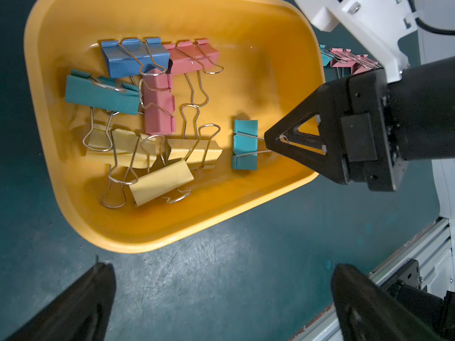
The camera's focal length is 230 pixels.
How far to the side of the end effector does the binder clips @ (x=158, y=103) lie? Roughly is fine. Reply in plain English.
Seen from the wrist camera, the binder clips @ (x=158, y=103) is offset from the fingertips by 0.06 metres to the left.

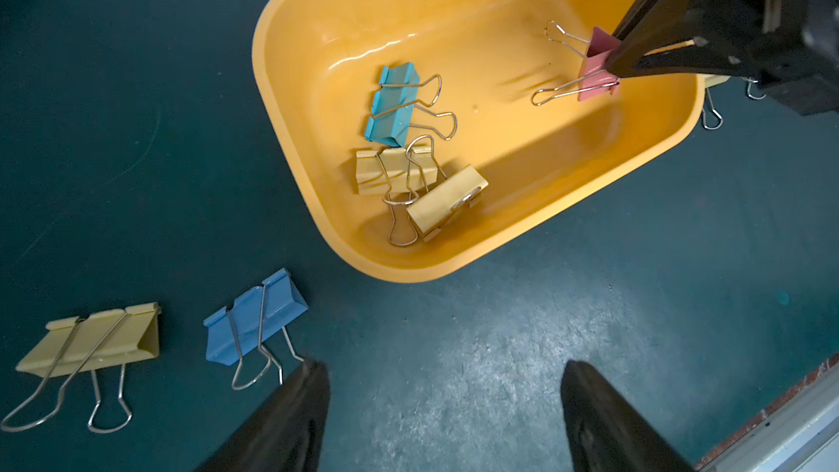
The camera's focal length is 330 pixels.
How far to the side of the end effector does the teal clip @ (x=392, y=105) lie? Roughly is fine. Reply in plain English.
Seen from the wrist camera, the teal clip @ (x=392, y=105) is offset from the fingertips by 0.04 metres to the left.

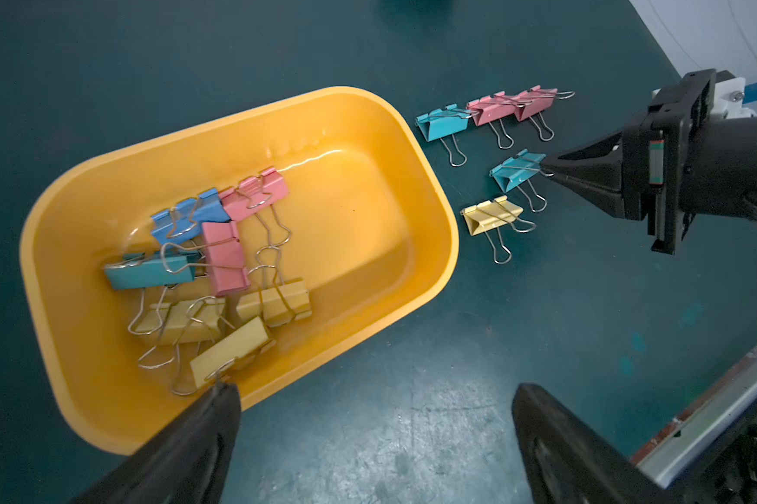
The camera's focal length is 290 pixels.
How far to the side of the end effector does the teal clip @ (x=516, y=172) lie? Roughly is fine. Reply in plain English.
Seen from the wrist camera, the teal clip @ (x=516, y=172) is offset from the fingertips by 0.14 metres to the right.

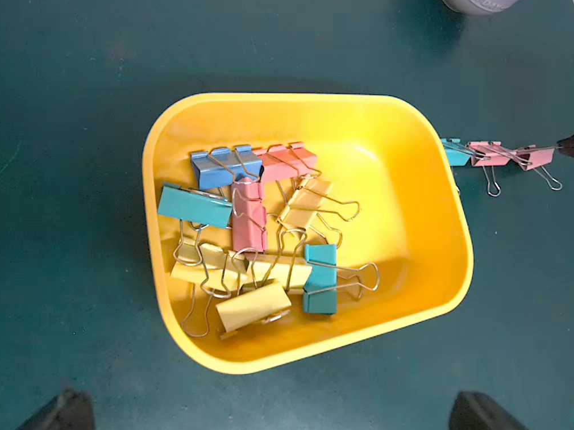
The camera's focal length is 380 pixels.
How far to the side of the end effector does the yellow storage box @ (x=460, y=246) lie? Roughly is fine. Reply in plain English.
Seen from the wrist camera, the yellow storage box @ (x=460, y=246) is offset from the fingertips by 0.15 metres to the right.

